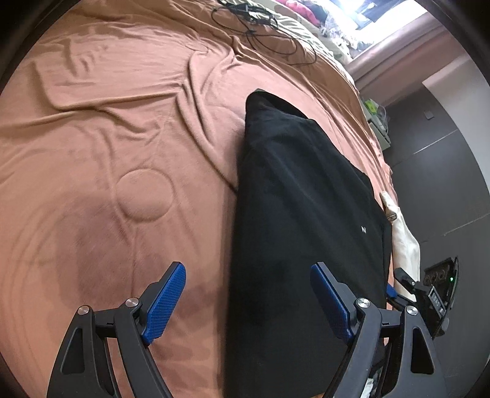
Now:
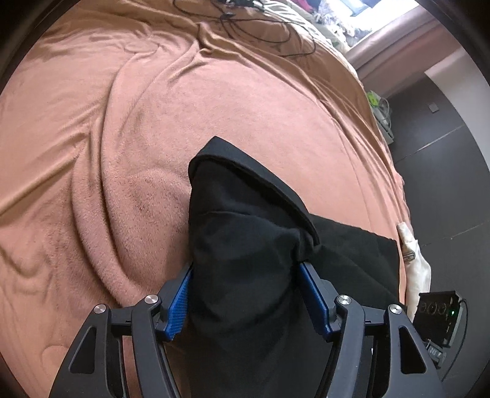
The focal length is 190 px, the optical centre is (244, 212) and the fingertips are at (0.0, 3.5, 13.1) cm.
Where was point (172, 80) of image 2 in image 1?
[223, 70]
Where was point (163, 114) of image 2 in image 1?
[222, 86]
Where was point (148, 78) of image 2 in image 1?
[209, 67]
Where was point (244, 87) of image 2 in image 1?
[264, 82]
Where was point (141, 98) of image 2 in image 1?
[210, 76]
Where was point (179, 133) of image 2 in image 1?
[231, 95]
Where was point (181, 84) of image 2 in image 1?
[228, 74]
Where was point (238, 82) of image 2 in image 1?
[260, 78]
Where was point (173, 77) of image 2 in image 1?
[223, 69]
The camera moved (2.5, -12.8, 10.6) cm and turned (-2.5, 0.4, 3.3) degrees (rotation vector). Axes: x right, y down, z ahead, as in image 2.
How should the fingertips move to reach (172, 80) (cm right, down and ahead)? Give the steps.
In image 1: (223, 70)
Lens distortion: too large to triangulate
Depth ≈ 16.7 cm
Right of the camera ≈ -8.3 cm
Down from the camera ≈ -15.3 cm
Offset = (right, down, depth) − fingertips = (-8.3, -15.3, 16.7) − (0.0, 3.5, 13.1) = (-8.3, -18.8, 3.6) cm
Is that point where the fingertips would close? no
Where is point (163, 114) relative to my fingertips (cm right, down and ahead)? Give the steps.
In image 1: (222, 86)
Lens distortion: too large to triangulate
Depth ≈ 14.7 cm
Right of the camera ≈ -7.5 cm
Down from the camera ≈ -9.1 cm
Offset = (right, down, depth) − fingertips = (-7.5, -9.1, 14.7) − (0.0, 3.5, 13.1) = (-7.5, -12.6, 1.6) cm
Is that point where the fingertips would close? no
